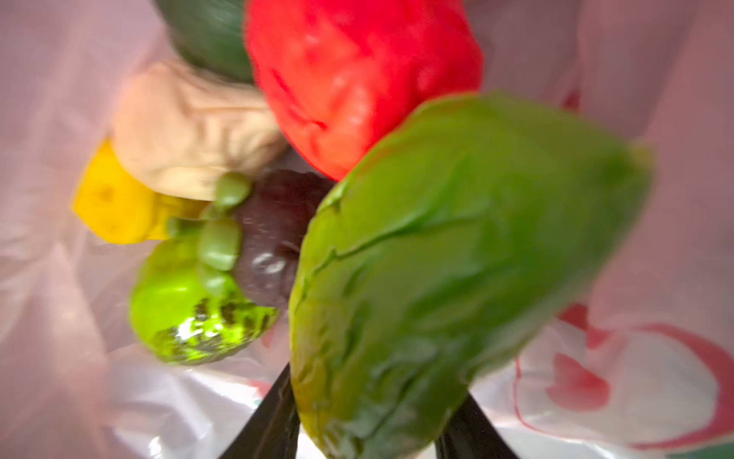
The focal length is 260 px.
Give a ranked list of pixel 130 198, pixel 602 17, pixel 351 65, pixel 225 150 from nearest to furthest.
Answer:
pixel 351 65 → pixel 602 17 → pixel 225 150 → pixel 130 198

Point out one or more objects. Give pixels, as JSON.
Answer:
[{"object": "bumpy green fruit", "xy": [456, 258]}]

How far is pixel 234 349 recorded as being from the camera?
0.137 meters

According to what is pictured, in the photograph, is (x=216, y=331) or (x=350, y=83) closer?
(x=350, y=83)

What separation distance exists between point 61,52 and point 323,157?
0.409 meters

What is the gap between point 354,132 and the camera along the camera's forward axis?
6.4cm

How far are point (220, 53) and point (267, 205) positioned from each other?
5.7 cm

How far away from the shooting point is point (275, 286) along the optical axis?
0.324 feet

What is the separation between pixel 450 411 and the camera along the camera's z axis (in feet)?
0.215

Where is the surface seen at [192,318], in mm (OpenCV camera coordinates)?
(-79, 42, 119)

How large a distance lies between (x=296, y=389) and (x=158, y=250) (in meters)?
0.110

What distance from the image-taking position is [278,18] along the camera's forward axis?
6.3 centimetres

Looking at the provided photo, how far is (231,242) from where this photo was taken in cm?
9.9

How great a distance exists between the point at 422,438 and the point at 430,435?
11 millimetres

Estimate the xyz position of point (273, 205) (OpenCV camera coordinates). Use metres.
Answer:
(-0.035, -0.006, 0.100)

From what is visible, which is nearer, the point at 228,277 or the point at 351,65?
the point at 351,65

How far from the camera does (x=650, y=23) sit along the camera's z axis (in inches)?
3.01

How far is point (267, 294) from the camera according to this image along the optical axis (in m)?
0.101
